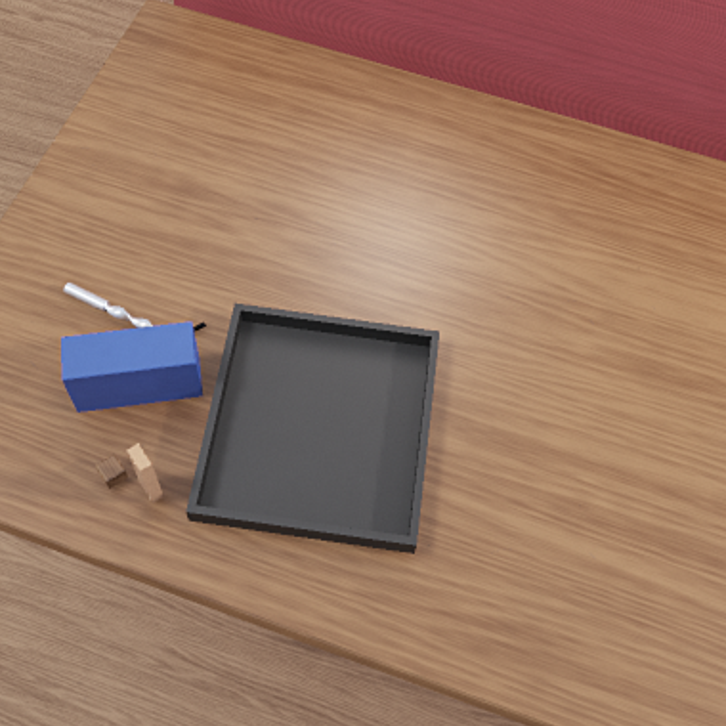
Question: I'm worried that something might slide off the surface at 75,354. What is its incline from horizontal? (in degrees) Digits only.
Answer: 0

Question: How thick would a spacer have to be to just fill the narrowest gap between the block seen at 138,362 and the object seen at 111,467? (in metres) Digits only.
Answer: 0.051

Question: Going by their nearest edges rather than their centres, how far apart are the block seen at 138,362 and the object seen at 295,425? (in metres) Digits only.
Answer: 0.012

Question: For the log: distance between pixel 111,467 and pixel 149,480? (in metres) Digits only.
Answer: 0.053

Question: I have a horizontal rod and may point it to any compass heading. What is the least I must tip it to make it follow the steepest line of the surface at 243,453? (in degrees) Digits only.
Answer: 0

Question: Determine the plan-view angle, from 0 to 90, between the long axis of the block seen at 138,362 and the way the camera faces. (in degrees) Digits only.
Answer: 75

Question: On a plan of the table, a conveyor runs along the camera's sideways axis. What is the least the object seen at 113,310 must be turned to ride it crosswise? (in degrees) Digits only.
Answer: 68

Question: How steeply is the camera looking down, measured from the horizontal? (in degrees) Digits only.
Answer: 62

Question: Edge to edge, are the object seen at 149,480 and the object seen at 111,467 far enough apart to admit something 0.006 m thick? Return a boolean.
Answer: true

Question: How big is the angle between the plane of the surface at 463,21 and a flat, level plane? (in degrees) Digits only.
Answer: 90

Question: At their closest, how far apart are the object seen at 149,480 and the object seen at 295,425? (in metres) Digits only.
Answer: 0.025

